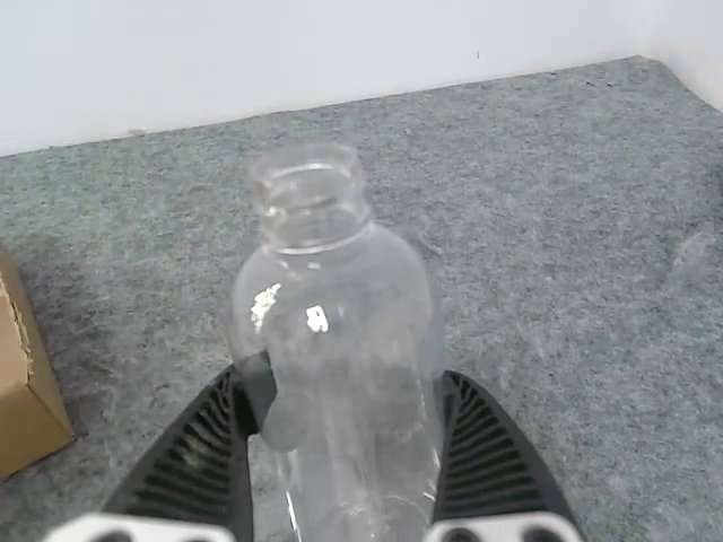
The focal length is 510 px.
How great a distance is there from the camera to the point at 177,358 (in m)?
0.29

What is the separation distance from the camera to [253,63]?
45.6cm

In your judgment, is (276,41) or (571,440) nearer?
(571,440)

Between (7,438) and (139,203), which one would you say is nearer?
(7,438)

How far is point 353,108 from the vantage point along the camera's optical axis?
0.50 m

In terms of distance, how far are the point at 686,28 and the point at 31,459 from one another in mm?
660

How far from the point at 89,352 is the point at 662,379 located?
1.063 feet

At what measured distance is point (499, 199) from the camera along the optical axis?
0.40 meters

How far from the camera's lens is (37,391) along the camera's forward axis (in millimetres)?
224

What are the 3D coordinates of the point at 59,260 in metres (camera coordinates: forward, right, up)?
(0.349, -0.213, 0.008)

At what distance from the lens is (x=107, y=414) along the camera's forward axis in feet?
0.88

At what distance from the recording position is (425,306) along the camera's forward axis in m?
0.32

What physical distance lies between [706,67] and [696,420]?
16.26 inches

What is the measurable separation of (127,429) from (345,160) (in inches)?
9.92

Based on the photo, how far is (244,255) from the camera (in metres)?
0.35

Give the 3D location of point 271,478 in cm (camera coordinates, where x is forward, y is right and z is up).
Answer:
(24.2, -4.8, -9.8)

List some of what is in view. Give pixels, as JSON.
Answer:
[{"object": "open clear bottle", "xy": [333, 304]}]

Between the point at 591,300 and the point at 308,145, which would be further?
the point at 308,145
